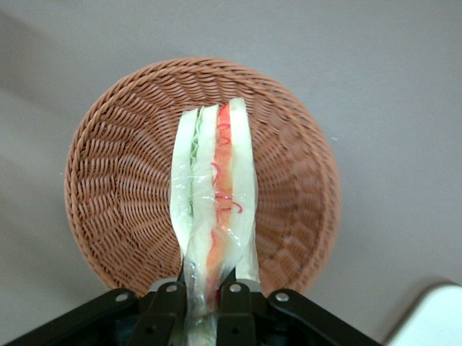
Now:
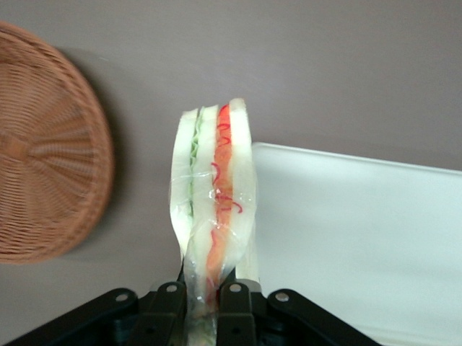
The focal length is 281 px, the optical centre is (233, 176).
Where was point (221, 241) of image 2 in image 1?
moved
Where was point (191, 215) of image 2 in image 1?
moved
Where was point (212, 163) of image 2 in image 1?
moved
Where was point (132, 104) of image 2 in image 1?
[344, 196]
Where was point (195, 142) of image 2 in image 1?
moved
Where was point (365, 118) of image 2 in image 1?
out of view
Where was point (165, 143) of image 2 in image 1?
[359, 246]
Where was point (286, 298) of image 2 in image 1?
on the gripper
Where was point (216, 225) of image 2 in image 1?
moved
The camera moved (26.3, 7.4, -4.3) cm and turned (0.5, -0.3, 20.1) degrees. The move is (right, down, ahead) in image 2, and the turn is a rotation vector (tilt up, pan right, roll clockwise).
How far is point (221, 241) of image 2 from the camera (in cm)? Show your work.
Match in image 1: it moved, so can't triangulate
Depth ≈ 13.6 cm
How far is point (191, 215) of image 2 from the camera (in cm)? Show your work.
Match in image 1: it moved, so can't triangulate
Depth ≈ 14.8 cm
